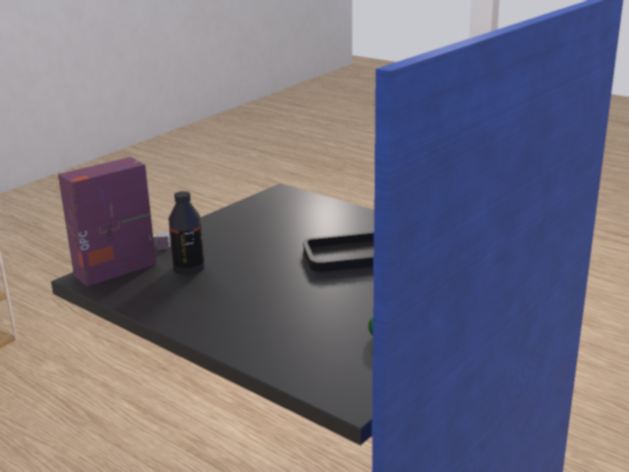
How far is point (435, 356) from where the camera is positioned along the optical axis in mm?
1142

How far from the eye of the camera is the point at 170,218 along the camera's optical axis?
1.525 metres

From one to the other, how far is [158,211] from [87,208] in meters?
2.475

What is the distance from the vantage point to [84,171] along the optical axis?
4.887 ft

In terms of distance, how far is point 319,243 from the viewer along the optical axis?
165.1 centimetres

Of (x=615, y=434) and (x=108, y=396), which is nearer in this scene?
(x=615, y=434)

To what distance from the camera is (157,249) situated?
1.659 m

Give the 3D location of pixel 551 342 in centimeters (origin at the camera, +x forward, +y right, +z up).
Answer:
(149.3, 42.6, -19.2)

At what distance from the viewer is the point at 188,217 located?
59.69 inches

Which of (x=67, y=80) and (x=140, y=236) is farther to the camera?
(x=67, y=80)

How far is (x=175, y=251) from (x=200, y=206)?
2450 millimetres

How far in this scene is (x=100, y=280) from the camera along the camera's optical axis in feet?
5.040

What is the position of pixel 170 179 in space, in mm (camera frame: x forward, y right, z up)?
(4326, -749, 294)

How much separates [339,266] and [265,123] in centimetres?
375.3

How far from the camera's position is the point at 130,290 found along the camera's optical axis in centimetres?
150.5

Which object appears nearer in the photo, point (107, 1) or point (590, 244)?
point (590, 244)

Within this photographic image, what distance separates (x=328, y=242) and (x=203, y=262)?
0.253 m
